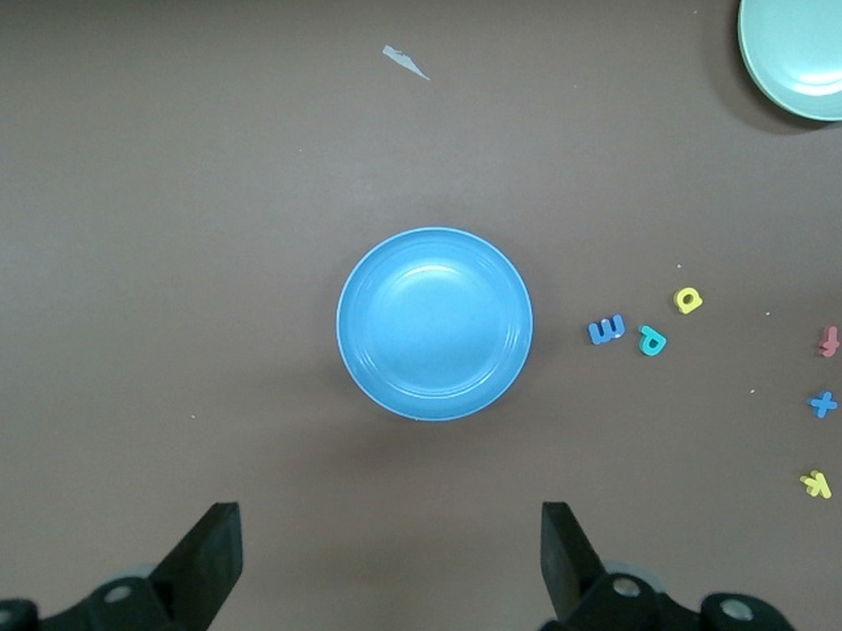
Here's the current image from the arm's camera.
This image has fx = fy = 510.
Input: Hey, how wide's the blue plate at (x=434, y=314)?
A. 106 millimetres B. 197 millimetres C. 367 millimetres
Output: B. 197 millimetres
